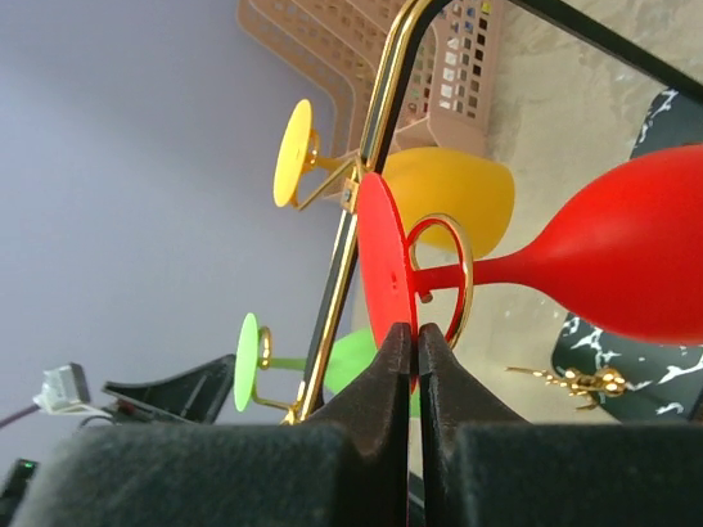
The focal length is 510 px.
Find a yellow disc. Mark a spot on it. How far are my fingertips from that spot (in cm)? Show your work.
Where the fingertips would meet: pixel (416, 331), depth ≈ 15.0 cm
Yellow disc: pixel (296, 143), depth ≈ 35.2 cm
Forward = object depth - fingertip depth = 35.2 - 15.0 = 20.2 cm
Right of the fingertips ≈ -8.5 cm
Down from the fingertips ≈ -11.0 cm
Straight-line distance = √(forward² + right² + down²) = √(20.2² + (-8.5)² + (-11.0)²) = 24.5 cm
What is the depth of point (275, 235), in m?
0.876
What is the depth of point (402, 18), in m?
0.235
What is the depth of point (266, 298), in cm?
86.9
